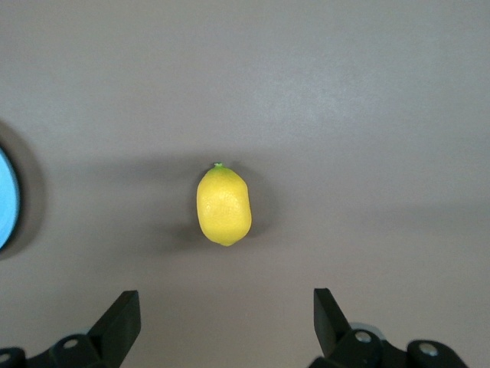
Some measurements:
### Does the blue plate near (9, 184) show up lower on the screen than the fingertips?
nope

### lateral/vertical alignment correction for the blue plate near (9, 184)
left by 10.7 in / up by 1.5 in

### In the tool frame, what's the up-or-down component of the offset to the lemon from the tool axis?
up by 0.9 in

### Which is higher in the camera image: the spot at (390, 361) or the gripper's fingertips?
the gripper's fingertips

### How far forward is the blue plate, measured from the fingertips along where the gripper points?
7.7 in

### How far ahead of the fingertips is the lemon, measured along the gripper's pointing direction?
5.8 in

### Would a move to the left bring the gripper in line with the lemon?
yep

